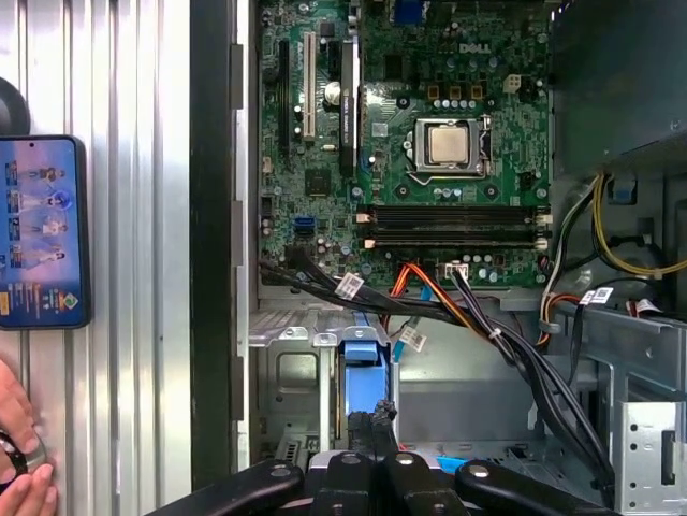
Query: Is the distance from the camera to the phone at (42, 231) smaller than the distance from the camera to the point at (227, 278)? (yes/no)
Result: no
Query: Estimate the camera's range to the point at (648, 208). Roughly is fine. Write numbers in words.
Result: fifteen inches
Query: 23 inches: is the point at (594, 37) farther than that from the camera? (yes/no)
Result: no
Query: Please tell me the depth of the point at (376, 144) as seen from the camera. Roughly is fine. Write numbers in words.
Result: fourteen inches
